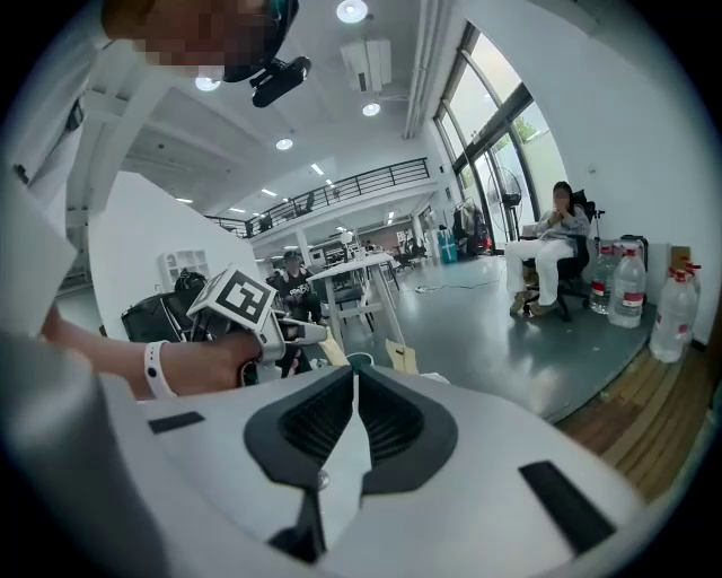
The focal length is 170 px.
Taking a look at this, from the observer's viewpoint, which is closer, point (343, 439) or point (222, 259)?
point (343, 439)

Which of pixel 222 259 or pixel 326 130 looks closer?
pixel 222 259

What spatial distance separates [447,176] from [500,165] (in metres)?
1.779

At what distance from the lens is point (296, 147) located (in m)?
4.599

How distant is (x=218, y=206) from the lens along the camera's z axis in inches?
218.64

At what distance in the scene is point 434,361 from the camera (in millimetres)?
1034

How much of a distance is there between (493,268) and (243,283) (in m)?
3.380

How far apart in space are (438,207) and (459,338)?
523.0 centimetres

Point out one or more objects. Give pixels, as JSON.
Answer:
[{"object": "cup", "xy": [360, 359]}]

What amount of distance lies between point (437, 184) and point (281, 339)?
19.733 feet

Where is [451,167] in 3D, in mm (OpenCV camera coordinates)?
(2494, -3208, 3799)

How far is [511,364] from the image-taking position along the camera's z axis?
0.762 metres

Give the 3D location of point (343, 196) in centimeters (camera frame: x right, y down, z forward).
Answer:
(-59.8, -312.3, 564.8)

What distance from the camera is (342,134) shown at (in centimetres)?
450.0

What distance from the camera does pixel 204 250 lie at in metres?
2.836

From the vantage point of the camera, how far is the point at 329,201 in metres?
5.725

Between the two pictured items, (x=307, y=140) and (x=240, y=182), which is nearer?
(x=307, y=140)

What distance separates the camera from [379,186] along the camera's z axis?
520.3 cm
